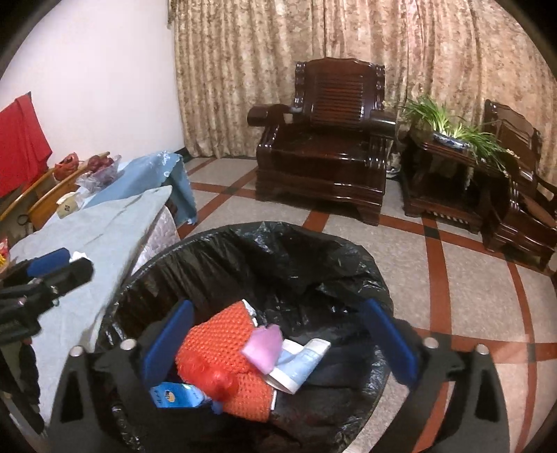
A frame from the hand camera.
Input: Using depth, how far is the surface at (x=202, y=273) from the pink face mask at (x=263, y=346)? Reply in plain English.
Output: The pink face mask at (x=263, y=346) lies at a distance from the surface at (x=202, y=273) of about 15.2 cm.
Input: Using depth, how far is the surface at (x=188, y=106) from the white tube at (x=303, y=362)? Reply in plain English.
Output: The white tube at (x=303, y=362) lies at a distance from the surface at (x=188, y=106) of about 276.5 cm.
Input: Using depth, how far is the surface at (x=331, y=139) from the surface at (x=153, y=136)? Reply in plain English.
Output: The surface at (x=153, y=136) lies at a distance from the surface at (x=331, y=139) of about 191.8 cm.
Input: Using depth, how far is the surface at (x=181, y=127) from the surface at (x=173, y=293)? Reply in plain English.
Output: The surface at (x=173, y=293) lies at a distance from the surface at (x=181, y=127) of about 266.7 cm.
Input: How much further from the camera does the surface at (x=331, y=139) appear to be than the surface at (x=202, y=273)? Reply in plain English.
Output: Measured from the camera, the surface at (x=331, y=139) sits behind the surface at (x=202, y=273) by 105.0 cm.
